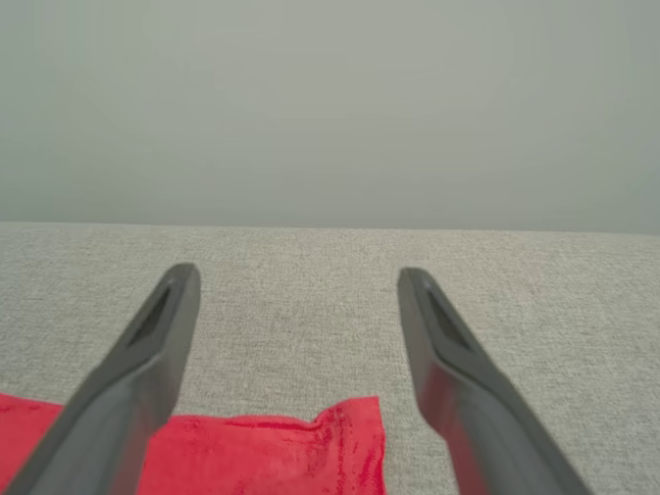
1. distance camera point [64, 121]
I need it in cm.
51.6
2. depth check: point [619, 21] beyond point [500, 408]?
Yes
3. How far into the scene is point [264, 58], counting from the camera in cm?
46.6
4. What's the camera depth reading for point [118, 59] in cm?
47.3
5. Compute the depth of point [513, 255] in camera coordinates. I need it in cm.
32.6
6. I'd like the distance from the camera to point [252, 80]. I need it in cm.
47.8
